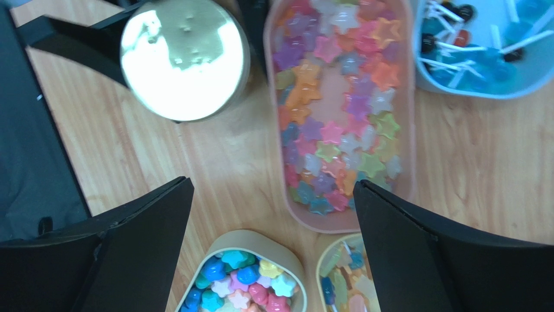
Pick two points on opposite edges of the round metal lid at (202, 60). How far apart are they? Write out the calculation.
Actual size ≈ 8.4 cm
Edge pixels: (120, 60), (249, 60)
Apparent size = 249 − 120 = 129 px
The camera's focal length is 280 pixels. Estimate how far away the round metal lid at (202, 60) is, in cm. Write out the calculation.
Depth = focal length × actual size / apparent size = 280 × 8.4 / 129 = 18.2 cm
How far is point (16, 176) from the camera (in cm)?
28.0
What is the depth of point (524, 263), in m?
0.048
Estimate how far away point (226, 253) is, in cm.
24.6
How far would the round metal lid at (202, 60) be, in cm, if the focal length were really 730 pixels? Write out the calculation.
Depth = focal length × actual size / apparent size = 730 × 8.4 / 129 = 47.5 cm
